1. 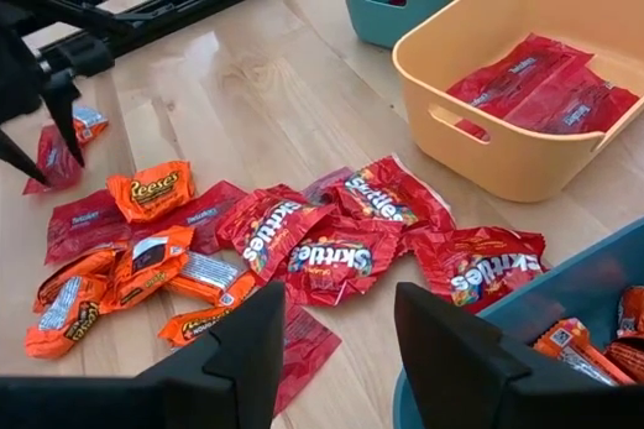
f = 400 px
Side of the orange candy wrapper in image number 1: left.
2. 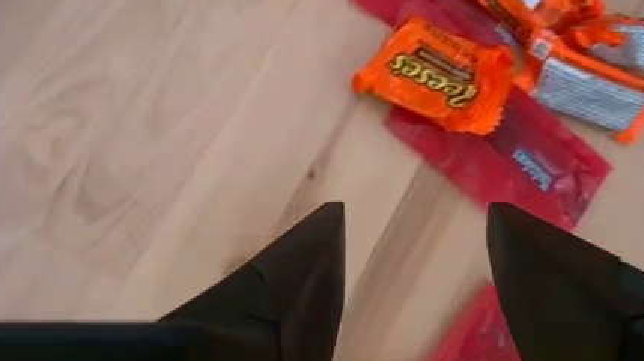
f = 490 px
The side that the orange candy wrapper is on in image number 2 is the right.
